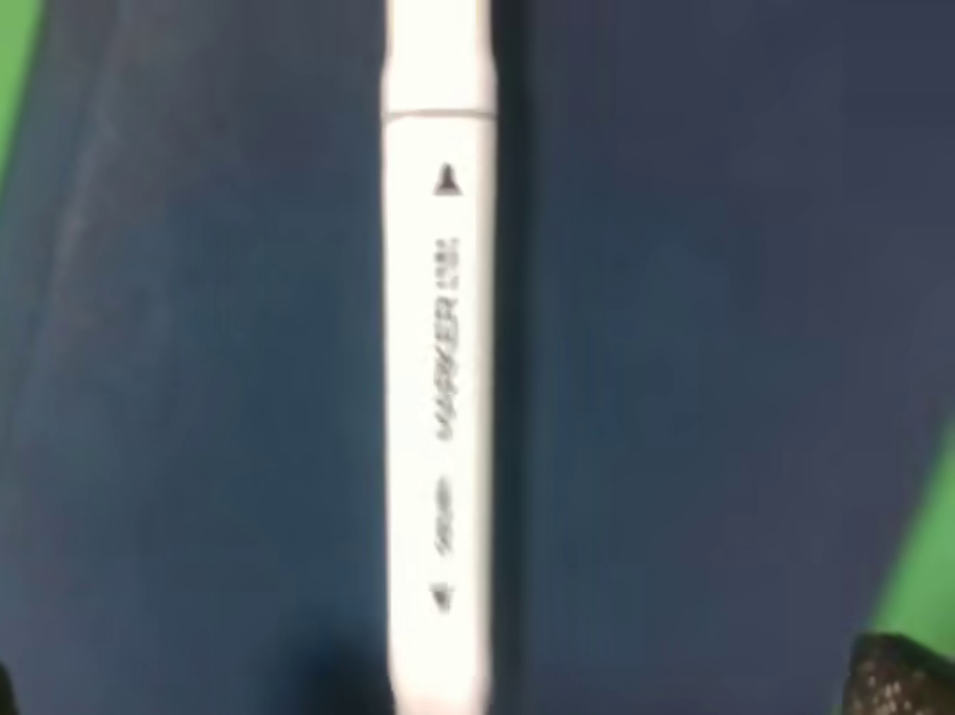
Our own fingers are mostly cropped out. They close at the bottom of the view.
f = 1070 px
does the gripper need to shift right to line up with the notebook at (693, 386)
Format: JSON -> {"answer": true}
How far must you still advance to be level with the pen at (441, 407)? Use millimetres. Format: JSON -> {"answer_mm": 51}
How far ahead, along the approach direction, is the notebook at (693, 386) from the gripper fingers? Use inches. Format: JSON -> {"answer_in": 3}
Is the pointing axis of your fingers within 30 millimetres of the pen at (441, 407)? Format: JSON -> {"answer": true}
